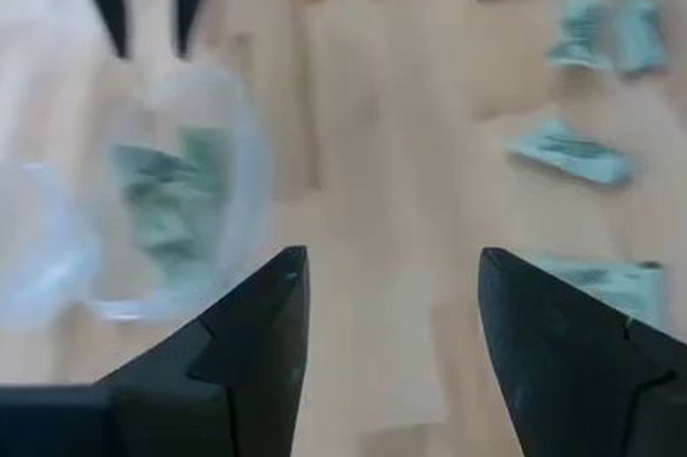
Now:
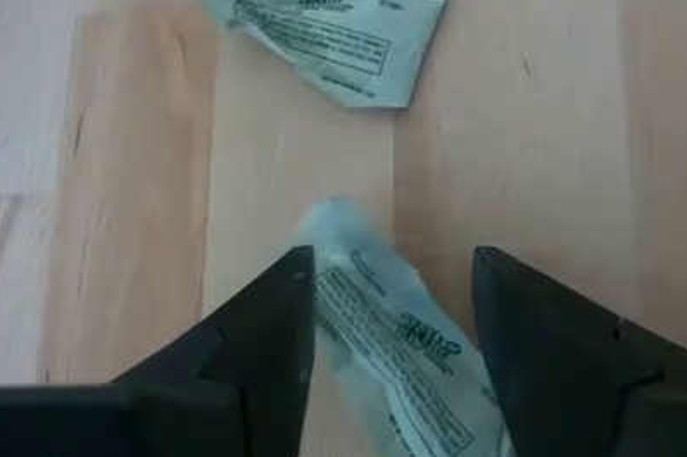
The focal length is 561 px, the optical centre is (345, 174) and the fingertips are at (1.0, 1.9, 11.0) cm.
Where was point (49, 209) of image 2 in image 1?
[449, 429]
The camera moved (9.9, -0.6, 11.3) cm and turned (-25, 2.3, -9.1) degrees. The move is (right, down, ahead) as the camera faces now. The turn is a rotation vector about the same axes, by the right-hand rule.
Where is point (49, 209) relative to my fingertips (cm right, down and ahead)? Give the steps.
Match in image 1: (449, 429)
Lens distortion: small
Corrected for the turn = (449, 429) rotated by (25, -2.3, 9.1) degrees = (398, 179)
Shift in x = 398 - 49 = 349 px
Pixels from centre = 398 - 345 = 53 px
Depth = (focal length * move right - pixels from centre * move ahead) / shift = (561 * 9.9 - 53 * 11.3) / 349 = (5553.9 - 598.9) / 349 = 4955 / 349 = 14.2 cm
Right of the camera = (x - centre x) * depth / focal length = (49 - 345) * 14.2 / 561 = -7.5 cm
Down from the camera = (y - centre y) * depth / focal length = (209 - 174) * 14.2 / 561 = 0.9 cm
Offset = (right, down, depth) - fingertips = (-7.5, 0.9, 14.2) - (1.0, 1.9, 11.0) = (-8.5, -1.0, 3.2) cm
Would closing now pinch that exact spot? no
